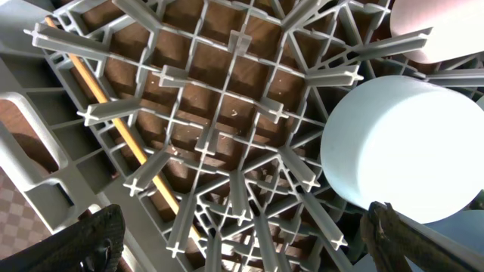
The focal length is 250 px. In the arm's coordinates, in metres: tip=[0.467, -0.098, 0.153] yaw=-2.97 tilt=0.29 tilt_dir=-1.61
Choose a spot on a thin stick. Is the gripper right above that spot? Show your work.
Thin stick: pixel (88, 78)
Where the gripper would land: (230, 146)
Error right in the image ≈ -0.126 m
Error up in the image ≈ 0.066 m
Image right, in the arm's axes = (cos(yaw), sin(yaw)) = (cos(-2.97), sin(-2.97)) = (-0.985, -0.171)
Image up, in the arm's axes = (-sin(yaw), cos(yaw)) = (0.171, -0.985)
Move = error right × image right + error up × image up = -0.126 × (-0.985, -0.171) + 0.066 × (0.171, -0.985) = (0.135, -0.043) m
New position = tip + move = (0.467, -0.098) + (0.135, -0.043) = (0.602, -0.141) m
Distance to move = √(0.135² + (-0.043)²) = 0.142 m
Lined up (within 0.02 m)? 0.142 ≥ 0.02, so no
